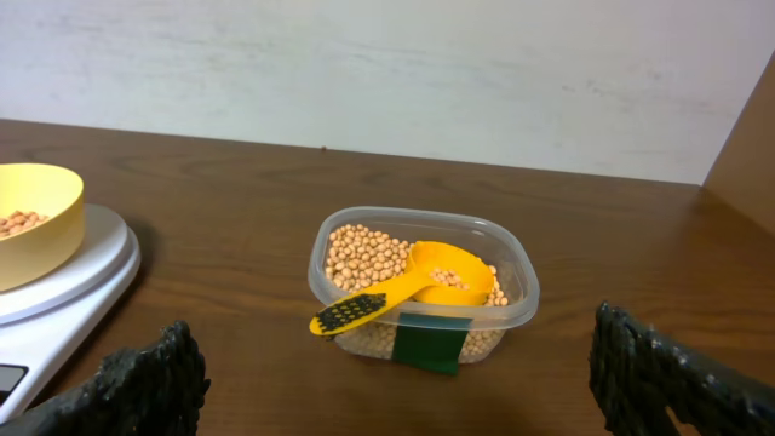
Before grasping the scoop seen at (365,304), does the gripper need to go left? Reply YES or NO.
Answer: YES
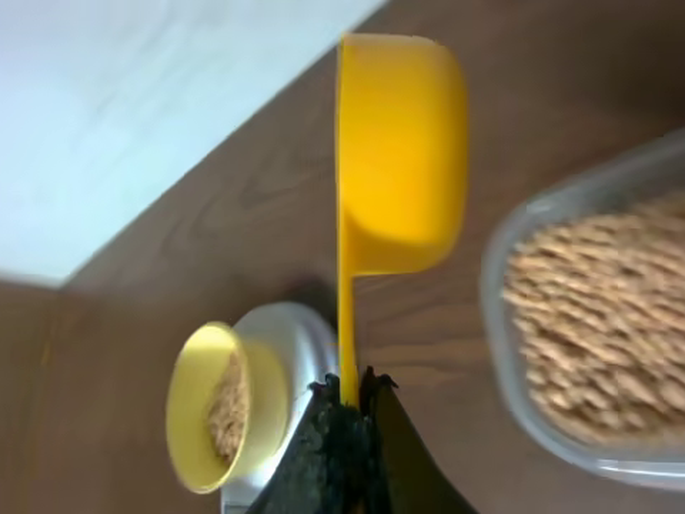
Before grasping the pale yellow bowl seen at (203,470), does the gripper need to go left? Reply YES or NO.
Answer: YES
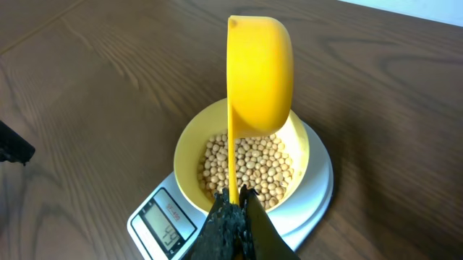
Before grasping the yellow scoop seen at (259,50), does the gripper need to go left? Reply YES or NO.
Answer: NO
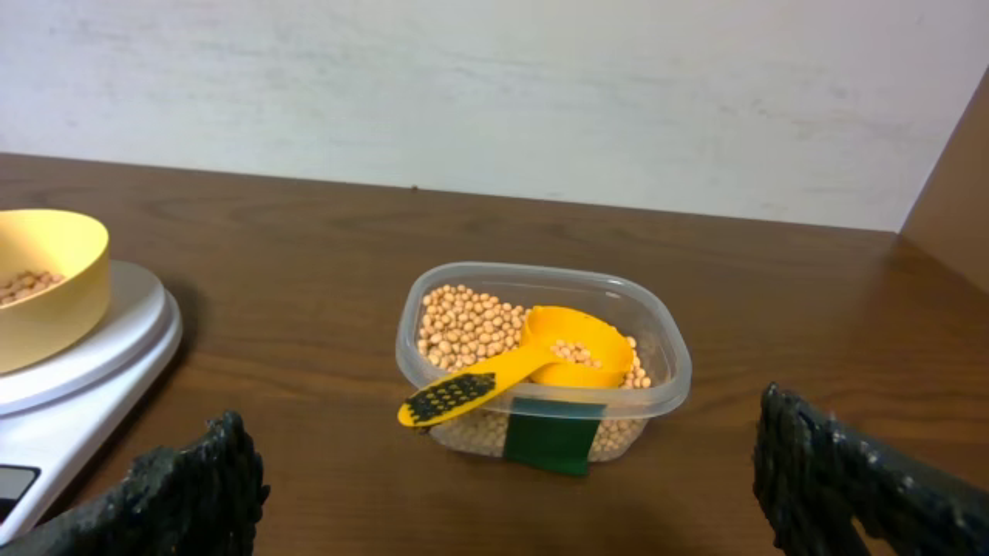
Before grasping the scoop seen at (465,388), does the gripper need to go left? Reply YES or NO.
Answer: YES
